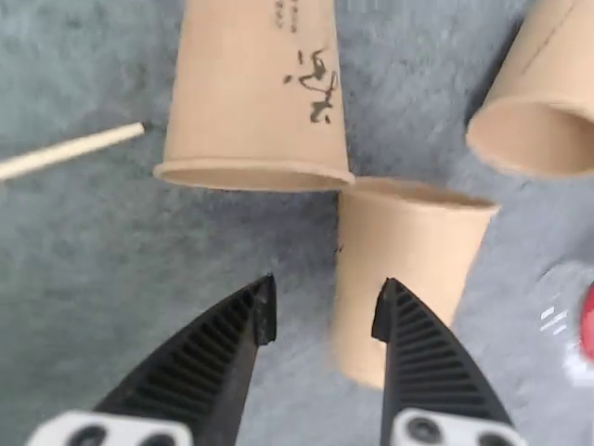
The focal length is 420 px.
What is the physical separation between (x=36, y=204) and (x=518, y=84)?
0.22 m

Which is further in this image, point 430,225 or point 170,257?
point 170,257

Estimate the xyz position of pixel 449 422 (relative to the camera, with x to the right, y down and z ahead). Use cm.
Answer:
(2.7, 3.6, 7.4)

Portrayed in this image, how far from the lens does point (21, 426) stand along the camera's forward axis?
0.17m

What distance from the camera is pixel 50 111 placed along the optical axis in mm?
162

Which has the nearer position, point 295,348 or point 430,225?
point 430,225

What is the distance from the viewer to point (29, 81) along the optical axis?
158mm

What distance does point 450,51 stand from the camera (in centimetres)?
23.8

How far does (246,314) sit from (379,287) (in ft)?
0.25

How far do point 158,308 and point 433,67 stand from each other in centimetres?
19.2

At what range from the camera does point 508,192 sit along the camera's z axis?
27.3 cm

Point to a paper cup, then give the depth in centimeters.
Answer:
(408, 269), 16.8 centimeters

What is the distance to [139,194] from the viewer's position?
0.18 metres

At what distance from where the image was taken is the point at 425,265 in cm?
16.7

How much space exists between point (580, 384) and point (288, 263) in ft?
0.93

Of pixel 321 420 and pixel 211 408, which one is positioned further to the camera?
pixel 321 420

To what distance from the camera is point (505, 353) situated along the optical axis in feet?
0.96

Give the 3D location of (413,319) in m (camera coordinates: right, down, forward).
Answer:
(0.032, 0.026, 0.111)
